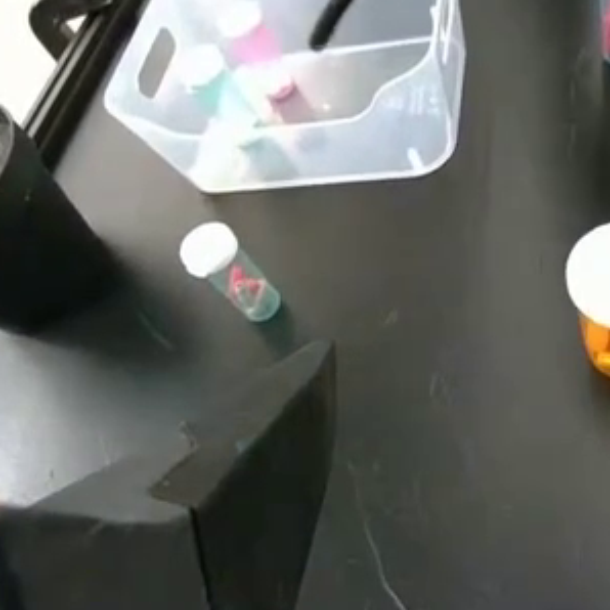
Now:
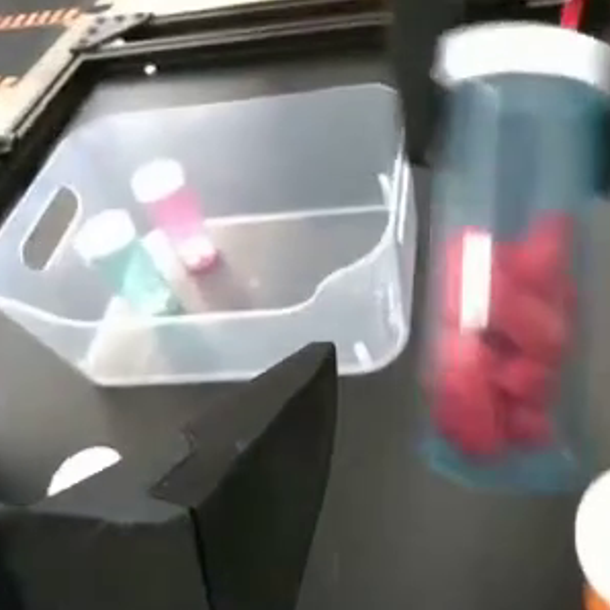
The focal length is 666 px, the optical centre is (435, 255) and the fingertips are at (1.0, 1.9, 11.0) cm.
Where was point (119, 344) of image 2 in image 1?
[218, 157]
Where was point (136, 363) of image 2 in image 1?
[232, 173]
